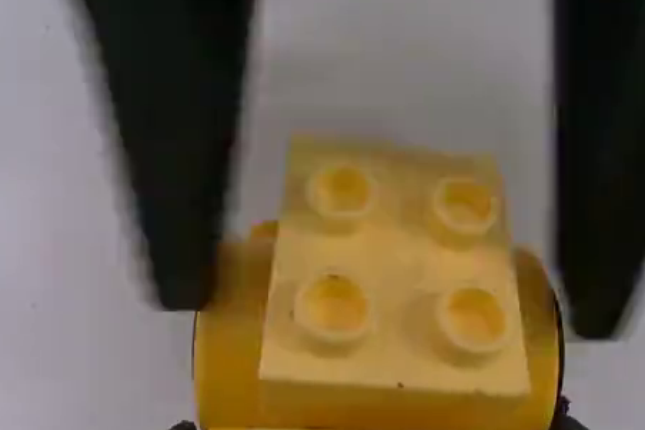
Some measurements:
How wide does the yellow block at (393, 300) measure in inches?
1.2 inches
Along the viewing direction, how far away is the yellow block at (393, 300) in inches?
2.7 inches
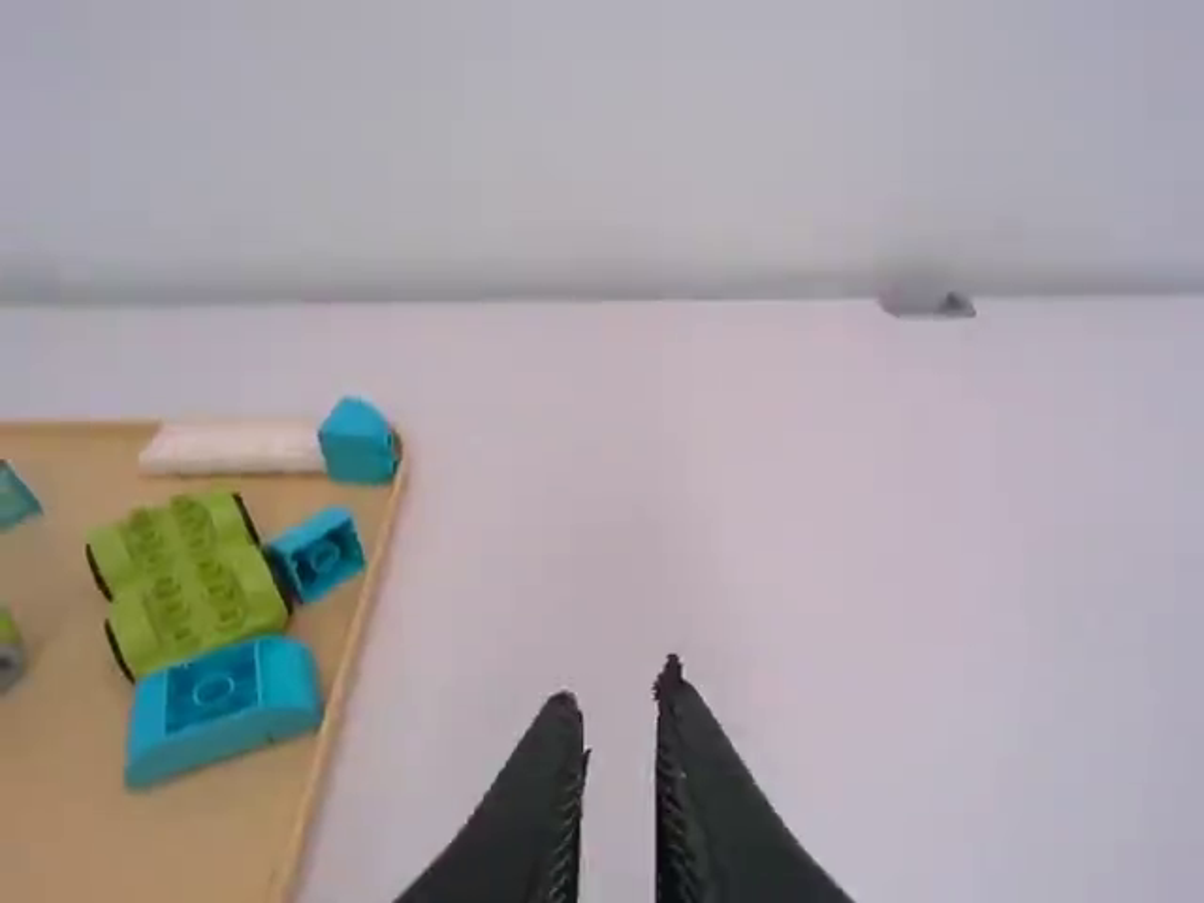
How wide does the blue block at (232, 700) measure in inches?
1.4 inches
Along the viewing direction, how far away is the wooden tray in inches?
9.3 inches
